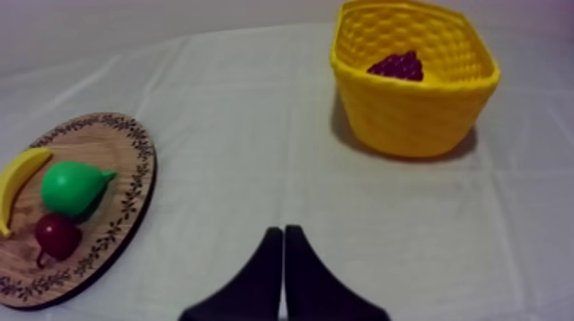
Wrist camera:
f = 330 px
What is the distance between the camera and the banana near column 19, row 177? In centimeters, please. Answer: 34.3
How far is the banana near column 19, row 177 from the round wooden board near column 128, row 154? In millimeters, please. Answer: 183
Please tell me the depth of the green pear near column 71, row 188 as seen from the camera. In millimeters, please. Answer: 301
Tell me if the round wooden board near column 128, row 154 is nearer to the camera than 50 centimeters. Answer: Yes.
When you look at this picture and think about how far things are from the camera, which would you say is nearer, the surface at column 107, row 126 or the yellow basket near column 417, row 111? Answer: yellow basket near column 417, row 111
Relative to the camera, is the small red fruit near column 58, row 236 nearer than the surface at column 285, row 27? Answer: Yes.
